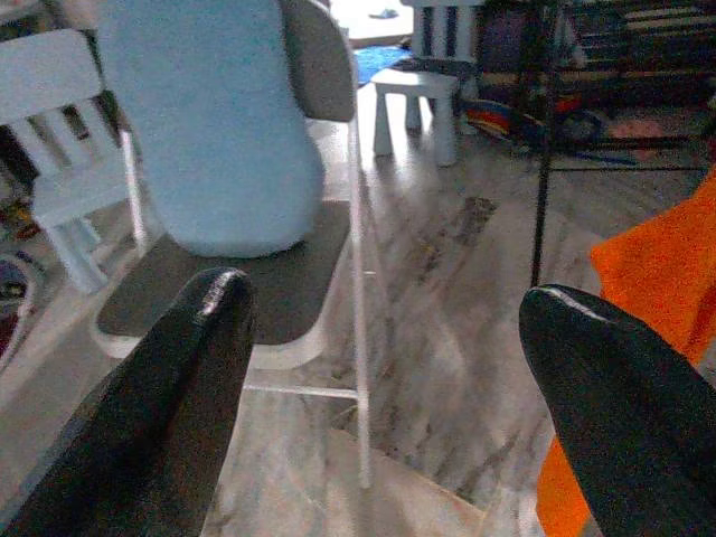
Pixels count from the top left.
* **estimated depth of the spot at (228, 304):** 9 cm
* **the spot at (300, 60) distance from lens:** 65 cm
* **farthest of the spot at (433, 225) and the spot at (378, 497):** The spot at (433, 225)
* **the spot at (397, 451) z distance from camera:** 86 cm
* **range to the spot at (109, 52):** 61 cm
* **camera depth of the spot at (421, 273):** 118 cm
